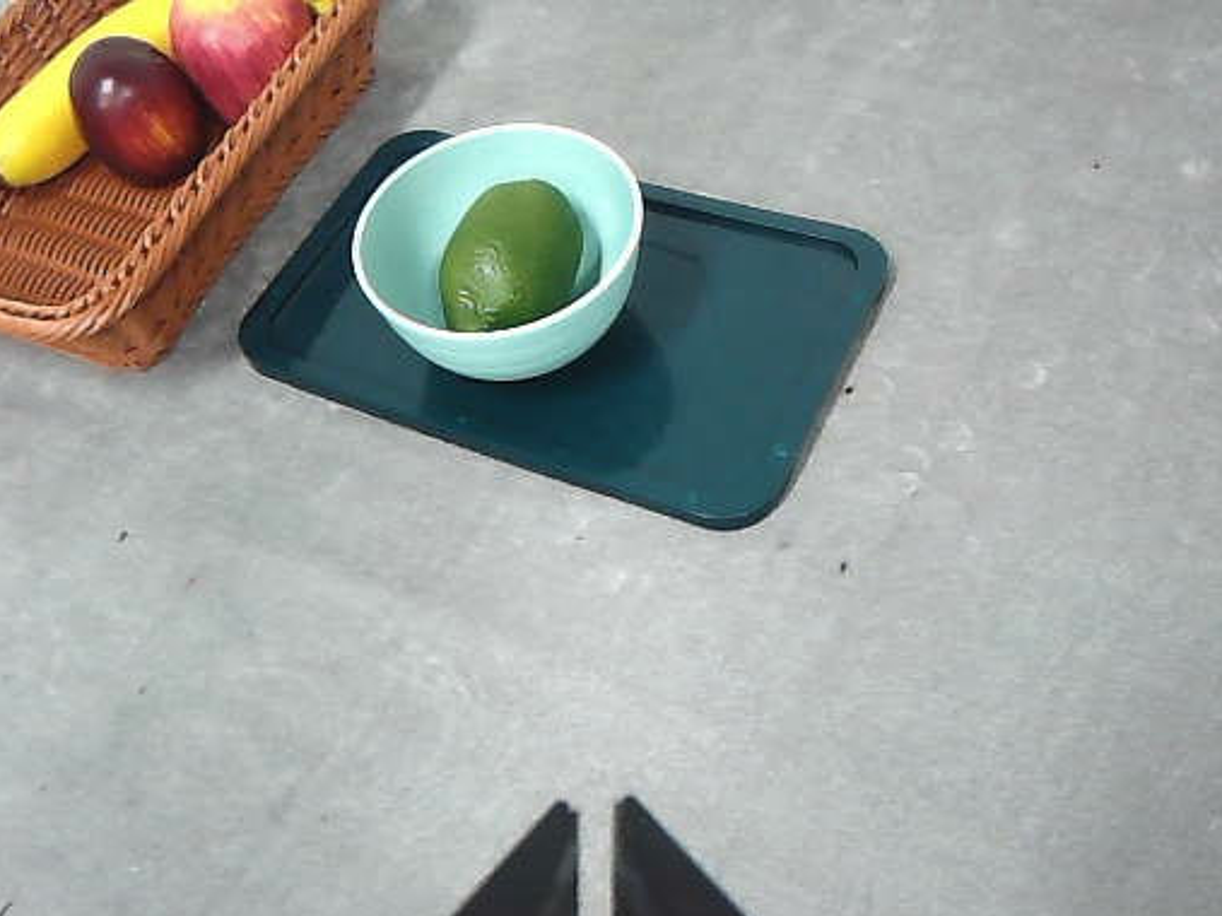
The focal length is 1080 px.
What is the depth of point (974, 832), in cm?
35.4
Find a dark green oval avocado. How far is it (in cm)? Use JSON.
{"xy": [507, 256], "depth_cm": 43.8}
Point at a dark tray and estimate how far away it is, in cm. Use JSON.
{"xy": [741, 362], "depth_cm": 45.9}
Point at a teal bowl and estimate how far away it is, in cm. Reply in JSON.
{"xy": [415, 222], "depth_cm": 46.4}
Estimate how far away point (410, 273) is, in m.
0.460
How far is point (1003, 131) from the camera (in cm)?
51.0
